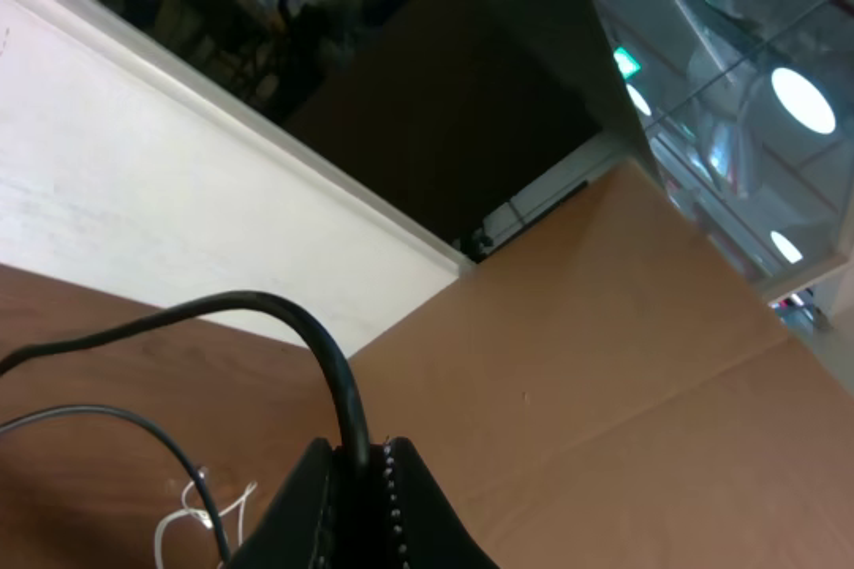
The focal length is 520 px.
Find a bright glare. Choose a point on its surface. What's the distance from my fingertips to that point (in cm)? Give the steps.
Where the fingertips would meet: at (355, 466), depth ≈ 9.5 cm
Bright glare: at (797, 94), depth ≈ 249.4 cm
Forward = object depth - fingertip depth = 249.4 - 9.5 = 239.9 cm
Right of the fingertips ≈ 214.3 cm
Down from the fingertips ≈ -97.0 cm
Straight-line distance = √(forward² + right² + down²) = √(239.9² + 214.3² + (-97.0)²) = 336.0 cm
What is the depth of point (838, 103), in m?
2.384
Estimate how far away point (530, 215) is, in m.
1.079
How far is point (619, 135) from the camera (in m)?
1.007
